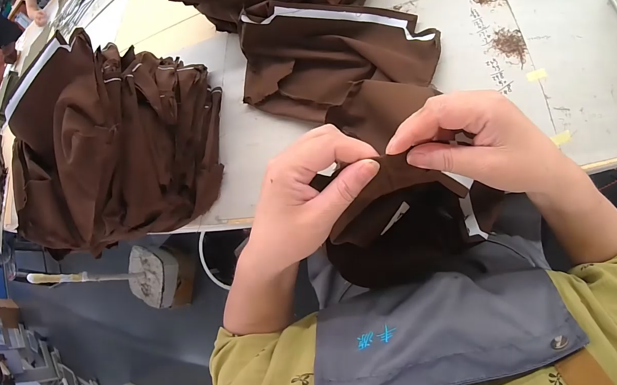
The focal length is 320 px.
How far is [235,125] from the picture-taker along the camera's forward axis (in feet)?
1.66

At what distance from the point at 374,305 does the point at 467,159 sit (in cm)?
17.4

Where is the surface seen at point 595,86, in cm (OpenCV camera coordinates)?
(45.1, -15.5, 32.0)

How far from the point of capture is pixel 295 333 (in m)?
0.33

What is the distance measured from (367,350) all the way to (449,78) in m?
0.38

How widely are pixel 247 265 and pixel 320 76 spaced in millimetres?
311

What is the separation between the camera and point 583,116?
325 mm

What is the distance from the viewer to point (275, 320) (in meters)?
0.34

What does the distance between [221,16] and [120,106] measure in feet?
0.81

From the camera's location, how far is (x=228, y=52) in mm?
542

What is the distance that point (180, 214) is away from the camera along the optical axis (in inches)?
18.31

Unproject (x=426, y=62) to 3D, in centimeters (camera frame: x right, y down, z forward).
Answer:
(16.6, -18.6, 39.9)

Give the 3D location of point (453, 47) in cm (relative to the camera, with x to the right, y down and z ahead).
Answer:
(21.8, -22.1, 40.6)

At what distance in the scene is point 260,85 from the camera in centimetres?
48.2

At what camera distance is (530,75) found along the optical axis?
14.27 inches

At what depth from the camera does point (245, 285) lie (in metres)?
0.29

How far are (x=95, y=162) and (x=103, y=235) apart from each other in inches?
4.22

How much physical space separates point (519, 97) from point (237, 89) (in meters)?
0.46
